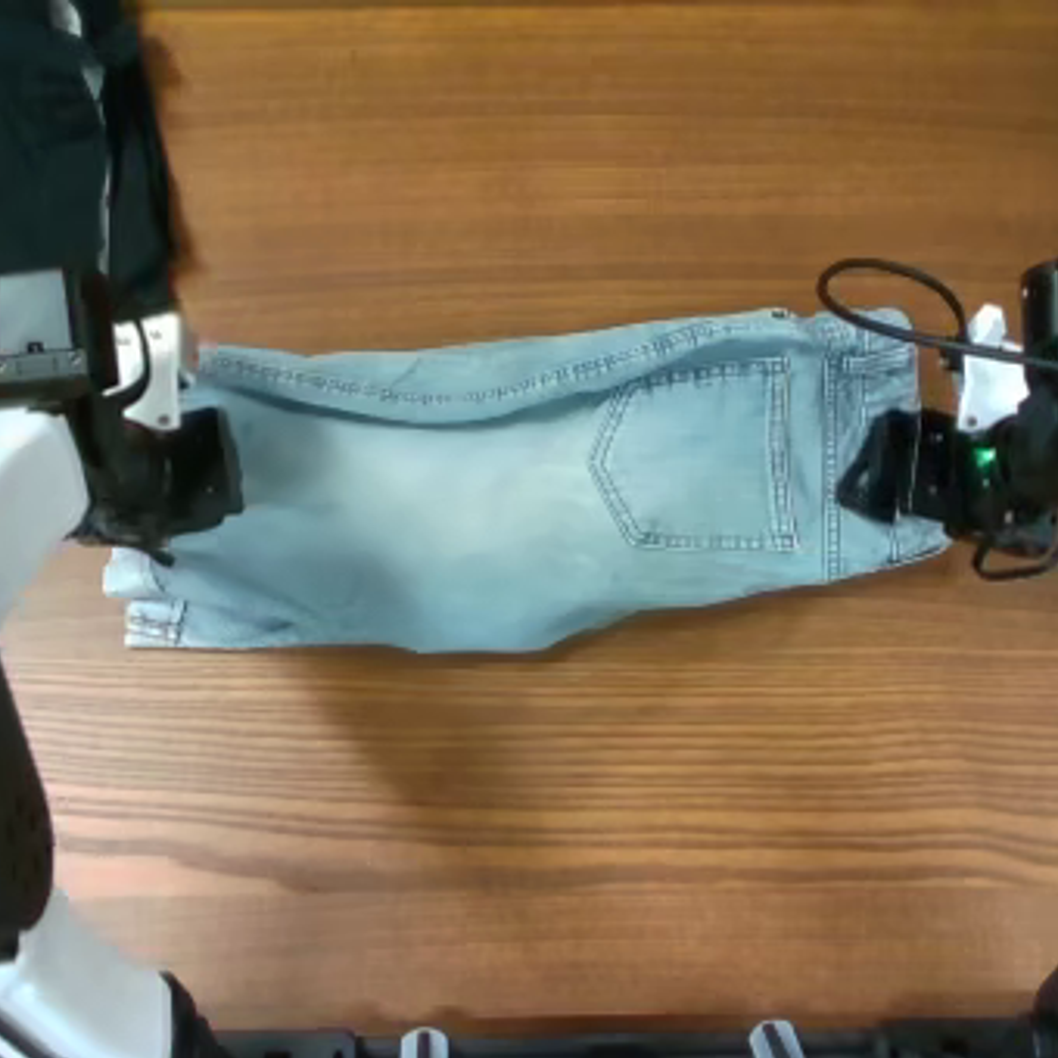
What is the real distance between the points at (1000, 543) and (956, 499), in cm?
4.6
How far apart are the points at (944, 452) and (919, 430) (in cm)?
2.0
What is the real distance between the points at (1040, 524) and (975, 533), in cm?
4.4
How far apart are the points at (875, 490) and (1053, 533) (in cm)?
11.2
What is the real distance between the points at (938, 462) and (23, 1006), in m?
0.560
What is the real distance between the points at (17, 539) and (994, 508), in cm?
52.2
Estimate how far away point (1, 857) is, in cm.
47.0
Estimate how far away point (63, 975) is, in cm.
57.7
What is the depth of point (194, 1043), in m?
0.699
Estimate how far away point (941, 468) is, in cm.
83.0
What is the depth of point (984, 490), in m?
0.804
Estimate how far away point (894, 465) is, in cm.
84.3
